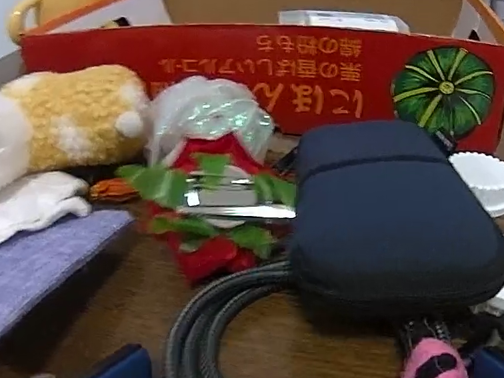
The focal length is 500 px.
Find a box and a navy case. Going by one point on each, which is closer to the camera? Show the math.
Box: at (444, 75), depth: about 25.9 cm
Navy case: at (392, 237), depth: about 15.1 cm
Depths: 15.1 < 25.9
Closer to the camera: navy case
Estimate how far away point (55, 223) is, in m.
0.188
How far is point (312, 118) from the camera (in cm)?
29.0
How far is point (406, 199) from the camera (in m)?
0.170
